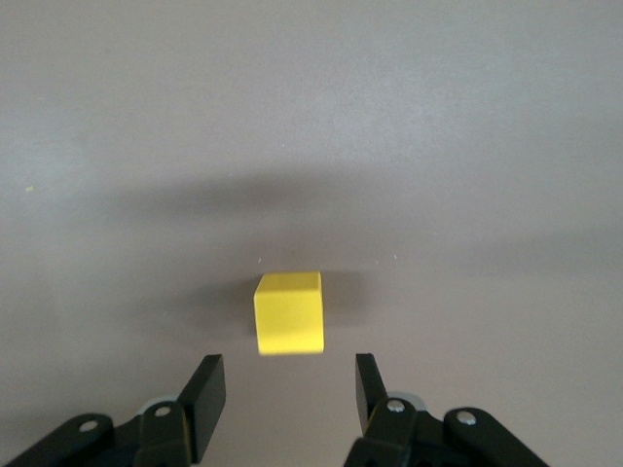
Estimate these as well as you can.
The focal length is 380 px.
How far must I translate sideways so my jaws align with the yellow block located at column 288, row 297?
Left by 7 mm

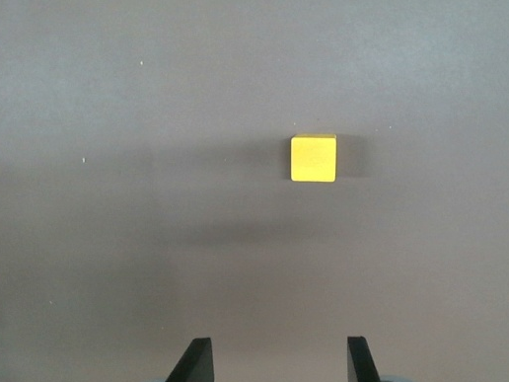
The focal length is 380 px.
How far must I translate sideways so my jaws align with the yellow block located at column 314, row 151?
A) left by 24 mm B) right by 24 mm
B

